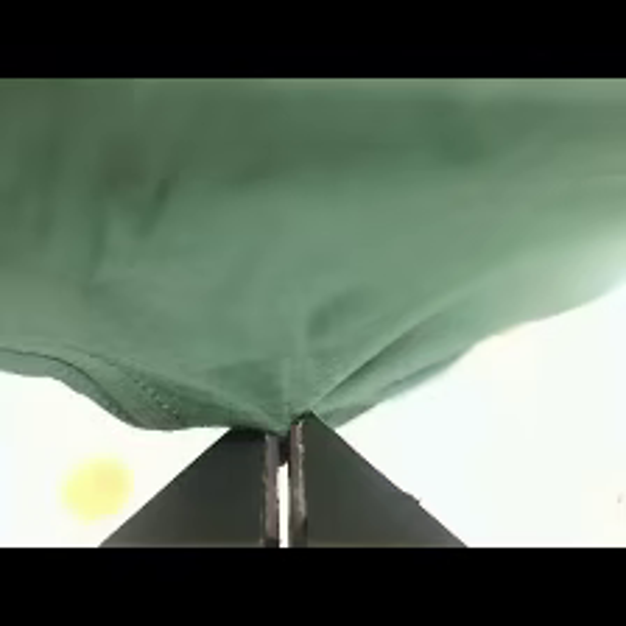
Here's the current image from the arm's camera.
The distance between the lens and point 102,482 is thirty-three centimetres.
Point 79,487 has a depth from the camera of thirty-two centimetres.
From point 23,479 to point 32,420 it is three centimetres.
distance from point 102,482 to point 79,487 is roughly one centimetre
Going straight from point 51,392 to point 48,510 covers six centimetres.
